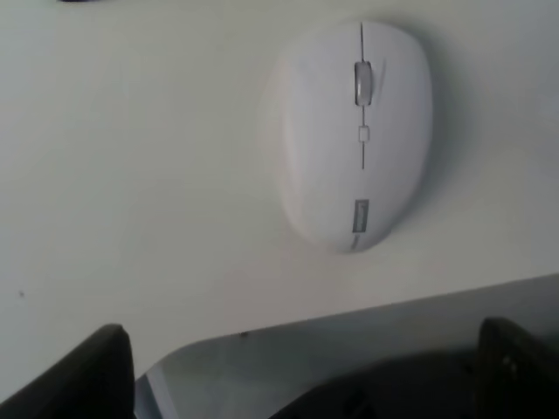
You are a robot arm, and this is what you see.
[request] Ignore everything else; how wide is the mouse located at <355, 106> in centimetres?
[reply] 6.1 centimeters
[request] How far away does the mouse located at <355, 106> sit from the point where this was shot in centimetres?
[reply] 20.7 centimeters
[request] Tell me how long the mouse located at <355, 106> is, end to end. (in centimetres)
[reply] 9.5 centimeters
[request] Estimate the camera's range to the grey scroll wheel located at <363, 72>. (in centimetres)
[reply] 20.6 centimeters
